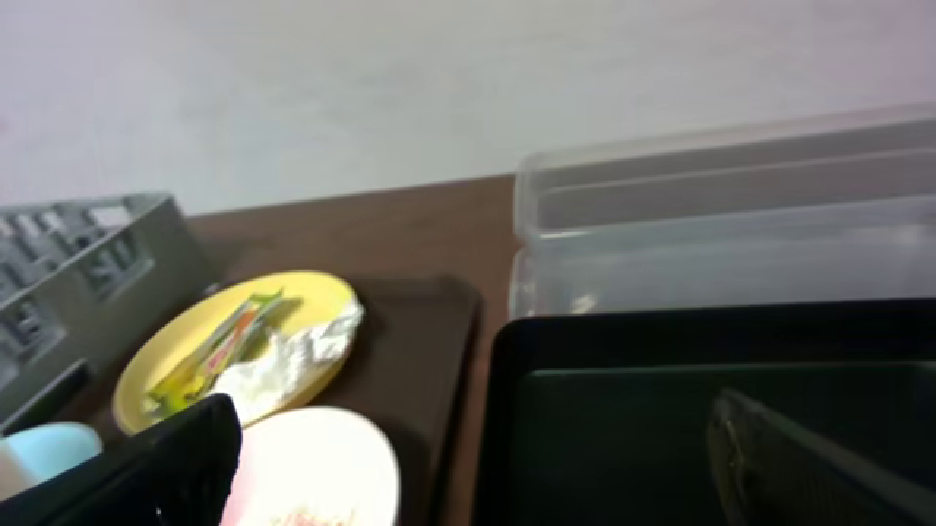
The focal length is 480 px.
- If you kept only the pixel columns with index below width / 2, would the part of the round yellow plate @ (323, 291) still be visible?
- Yes.
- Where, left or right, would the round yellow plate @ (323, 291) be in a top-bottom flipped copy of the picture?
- Left.
